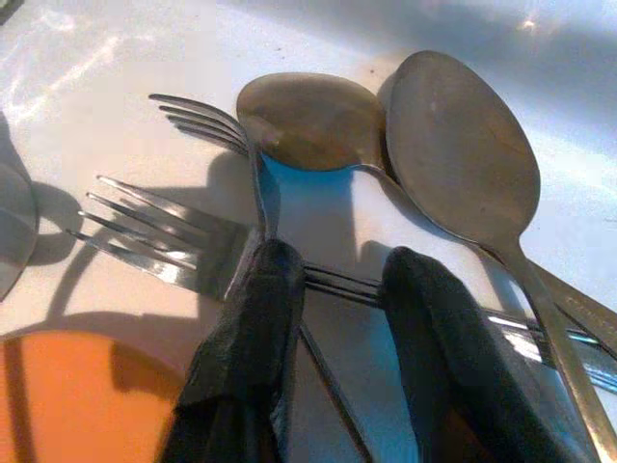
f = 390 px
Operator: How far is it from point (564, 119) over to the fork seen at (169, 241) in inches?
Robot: 5.2
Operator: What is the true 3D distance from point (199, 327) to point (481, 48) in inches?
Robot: 4.8
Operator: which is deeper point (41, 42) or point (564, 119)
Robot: point (41, 42)
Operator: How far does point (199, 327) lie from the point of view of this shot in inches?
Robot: 4.8
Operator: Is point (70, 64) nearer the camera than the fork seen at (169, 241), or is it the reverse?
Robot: fork seen at (169, 241)
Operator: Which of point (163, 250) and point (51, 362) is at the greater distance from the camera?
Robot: point (163, 250)
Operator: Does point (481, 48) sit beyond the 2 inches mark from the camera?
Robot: yes
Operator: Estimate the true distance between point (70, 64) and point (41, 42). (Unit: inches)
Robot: 1.1
